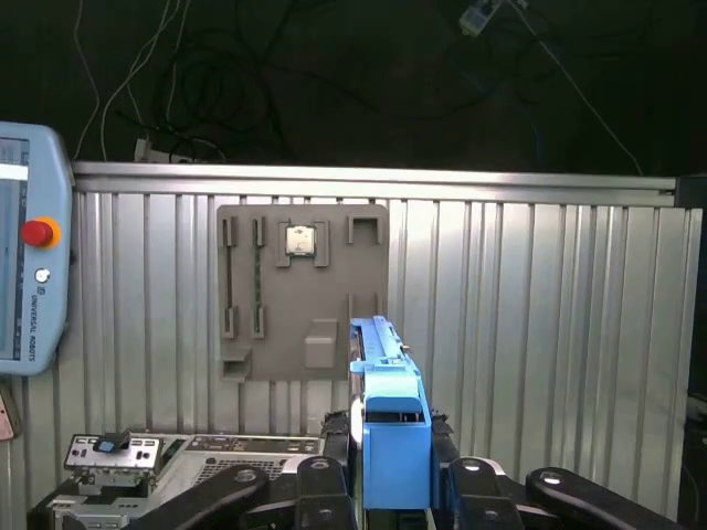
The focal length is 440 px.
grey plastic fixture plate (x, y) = x=293, y=314
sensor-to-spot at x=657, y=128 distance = 1319 mm
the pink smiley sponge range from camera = not in this picture
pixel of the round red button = x=37, y=233
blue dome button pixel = blue dome button not found
